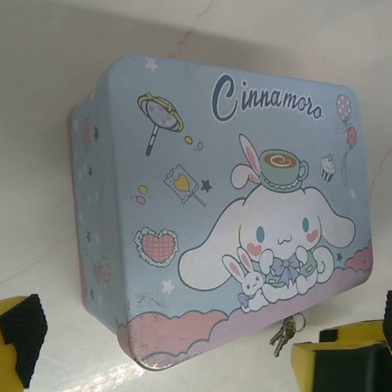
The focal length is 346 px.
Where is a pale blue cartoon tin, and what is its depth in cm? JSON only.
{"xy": [224, 194], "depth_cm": 15.6}
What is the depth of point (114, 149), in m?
0.127
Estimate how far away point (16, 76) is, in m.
0.178
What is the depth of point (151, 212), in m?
0.134
